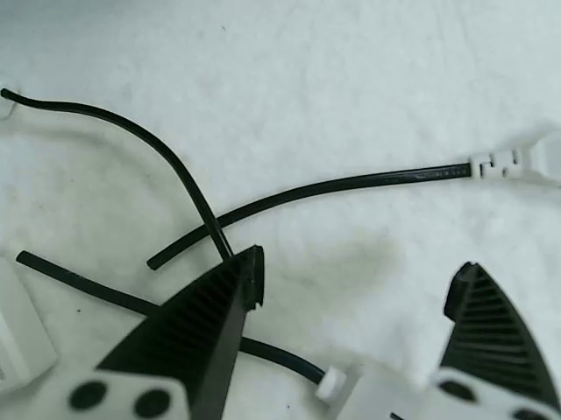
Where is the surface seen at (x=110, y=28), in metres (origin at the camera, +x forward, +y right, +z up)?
(0.182, -0.075, 0.080)

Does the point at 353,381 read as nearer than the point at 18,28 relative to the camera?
Yes

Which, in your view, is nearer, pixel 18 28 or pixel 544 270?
pixel 544 270

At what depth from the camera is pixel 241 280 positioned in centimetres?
11.1

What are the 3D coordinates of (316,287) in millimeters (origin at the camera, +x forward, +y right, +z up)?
(155, 16, -32)

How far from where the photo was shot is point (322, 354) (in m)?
0.152

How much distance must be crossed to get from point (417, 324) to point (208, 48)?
0.142 meters

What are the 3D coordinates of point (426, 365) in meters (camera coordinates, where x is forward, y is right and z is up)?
(0.146, 0.055, -0.059)

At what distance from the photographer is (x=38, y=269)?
169mm

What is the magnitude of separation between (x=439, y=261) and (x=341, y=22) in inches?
4.11

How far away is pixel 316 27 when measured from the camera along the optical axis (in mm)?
168

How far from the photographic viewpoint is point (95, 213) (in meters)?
0.173

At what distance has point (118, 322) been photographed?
16.5 centimetres

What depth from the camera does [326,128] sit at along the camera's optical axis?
162mm

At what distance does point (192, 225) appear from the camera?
165 mm

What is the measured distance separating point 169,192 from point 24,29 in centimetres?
11.1

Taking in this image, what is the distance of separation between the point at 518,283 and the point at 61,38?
0.219 m

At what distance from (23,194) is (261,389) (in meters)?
0.134

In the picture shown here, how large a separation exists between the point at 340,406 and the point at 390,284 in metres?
0.047

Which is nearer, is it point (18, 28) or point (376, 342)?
point (376, 342)

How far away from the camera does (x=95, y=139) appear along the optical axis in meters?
0.177
